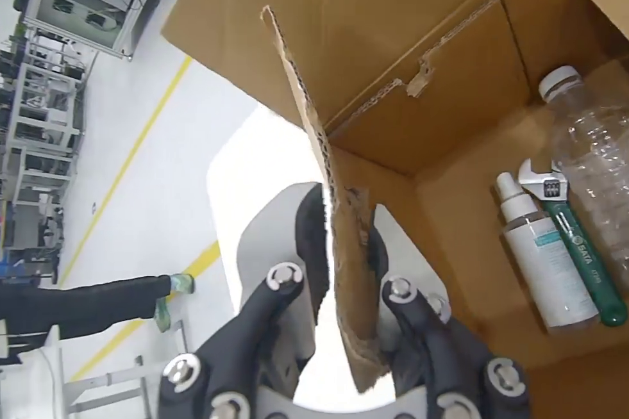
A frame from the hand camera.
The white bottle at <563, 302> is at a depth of 22.8 centimetres.
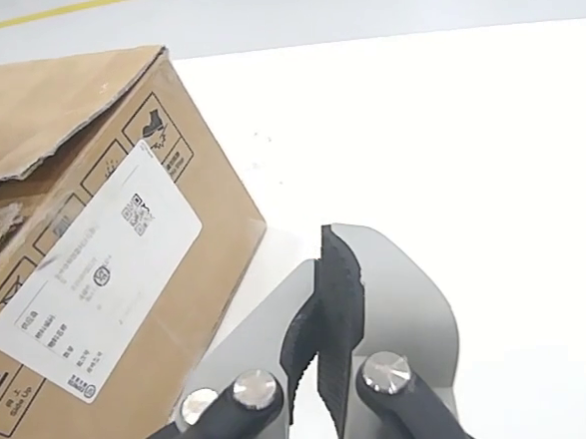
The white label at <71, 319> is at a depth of 24.3 centimetres.
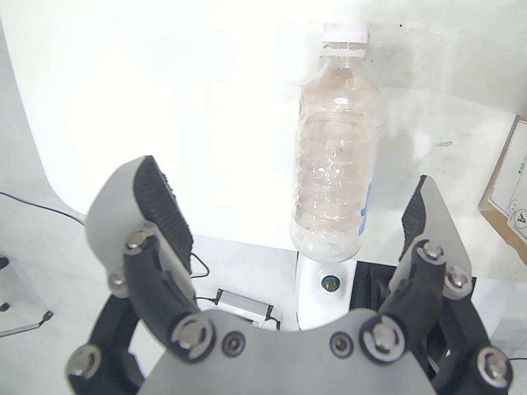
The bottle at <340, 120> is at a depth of 17.2 centimetres.
